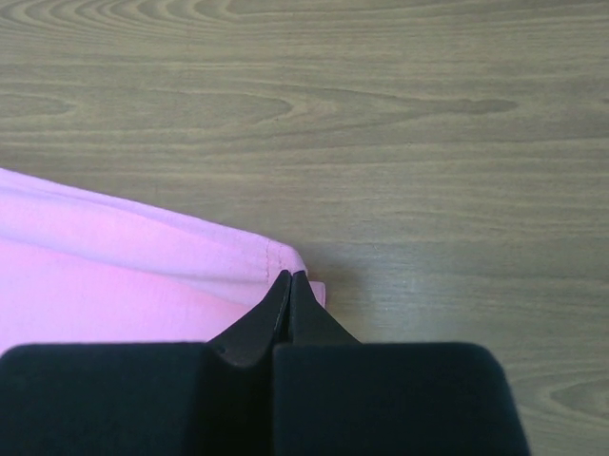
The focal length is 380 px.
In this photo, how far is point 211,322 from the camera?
21.6cm

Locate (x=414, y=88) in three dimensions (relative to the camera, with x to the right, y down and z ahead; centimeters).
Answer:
(6.8, -8.9, 23.4)

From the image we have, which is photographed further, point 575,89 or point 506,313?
point 575,89

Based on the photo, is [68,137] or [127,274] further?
[68,137]

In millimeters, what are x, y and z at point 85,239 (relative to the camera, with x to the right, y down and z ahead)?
(-135, 6, 228)

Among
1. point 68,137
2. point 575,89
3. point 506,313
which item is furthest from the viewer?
point 68,137

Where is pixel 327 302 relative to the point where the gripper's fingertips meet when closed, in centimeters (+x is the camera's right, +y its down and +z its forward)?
(1.7, 2.2, 6.4)

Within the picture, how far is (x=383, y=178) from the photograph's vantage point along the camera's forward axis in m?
0.225

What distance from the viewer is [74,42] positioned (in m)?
0.266

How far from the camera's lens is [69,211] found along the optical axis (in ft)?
0.753

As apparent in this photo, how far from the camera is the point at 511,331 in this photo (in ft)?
0.662

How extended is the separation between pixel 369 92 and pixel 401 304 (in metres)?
0.132

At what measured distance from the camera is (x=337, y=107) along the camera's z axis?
236 mm

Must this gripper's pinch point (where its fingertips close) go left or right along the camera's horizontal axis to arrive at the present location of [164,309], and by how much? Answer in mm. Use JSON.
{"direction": "left", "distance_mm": 78}

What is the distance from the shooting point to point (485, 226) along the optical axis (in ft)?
0.701

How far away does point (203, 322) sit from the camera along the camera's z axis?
21.7 centimetres

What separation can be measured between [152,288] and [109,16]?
7.87 inches

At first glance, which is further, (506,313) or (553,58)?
(553,58)

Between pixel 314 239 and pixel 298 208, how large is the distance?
0.071ft

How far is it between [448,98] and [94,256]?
0.238m

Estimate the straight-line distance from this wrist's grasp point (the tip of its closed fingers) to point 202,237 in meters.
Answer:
0.092

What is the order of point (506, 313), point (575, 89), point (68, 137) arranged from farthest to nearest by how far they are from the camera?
point (68, 137), point (575, 89), point (506, 313)

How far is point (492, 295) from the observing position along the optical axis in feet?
0.676

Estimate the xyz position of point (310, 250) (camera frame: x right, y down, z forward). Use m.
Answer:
(0.002, 0.011, 0.220)

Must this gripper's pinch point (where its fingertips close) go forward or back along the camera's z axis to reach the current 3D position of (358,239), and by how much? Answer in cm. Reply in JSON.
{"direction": "forward", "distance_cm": 7.0}

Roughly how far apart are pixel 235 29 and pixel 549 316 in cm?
26.3

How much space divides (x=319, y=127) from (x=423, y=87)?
0.070 metres
